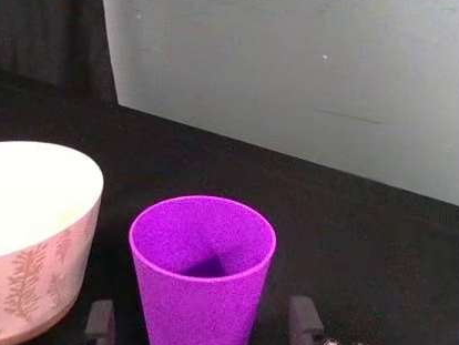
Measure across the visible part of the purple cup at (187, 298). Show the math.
True span ≈ 5.4 cm
Endpoints: (143, 307), (263, 284)
Apparent span = √((263 - 143)² + (307 - 284)²) = 122 px
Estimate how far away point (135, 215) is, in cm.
36.8
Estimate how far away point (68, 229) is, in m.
0.21
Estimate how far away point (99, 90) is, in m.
0.91
